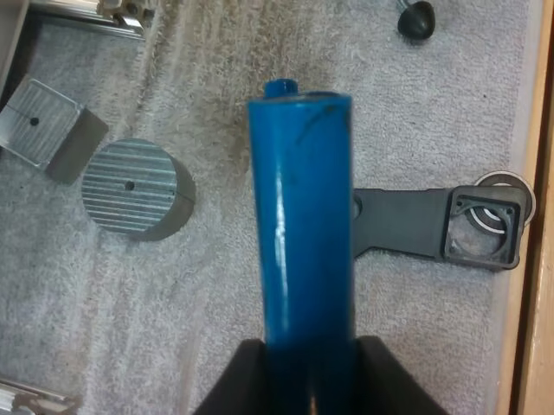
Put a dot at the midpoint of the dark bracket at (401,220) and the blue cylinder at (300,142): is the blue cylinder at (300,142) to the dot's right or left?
left
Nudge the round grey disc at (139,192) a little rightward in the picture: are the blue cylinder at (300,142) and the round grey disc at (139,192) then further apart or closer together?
closer together
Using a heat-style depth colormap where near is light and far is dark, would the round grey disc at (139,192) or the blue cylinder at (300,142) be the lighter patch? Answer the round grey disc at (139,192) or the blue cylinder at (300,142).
the blue cylinder
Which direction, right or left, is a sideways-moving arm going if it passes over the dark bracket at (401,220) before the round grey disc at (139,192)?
left
